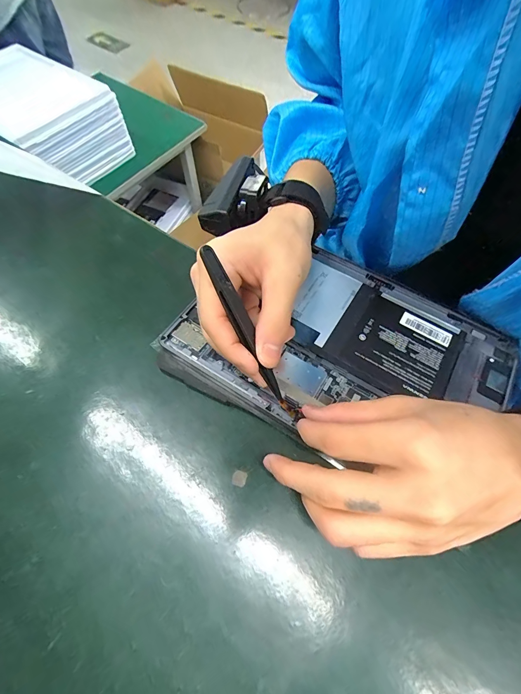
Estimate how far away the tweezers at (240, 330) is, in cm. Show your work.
Edges: (207, 245), (280, 402)
Real size across the line of sight ~ 11.2 cm
Size in the image = sqrt((280 - 207)**2 + (402 - 245)**2) = 173 px
Focal length ~ 320 px
Distance from the camera = focal length * real size / size in the image = 320 * 11.2 / 173 = 20.7 cm
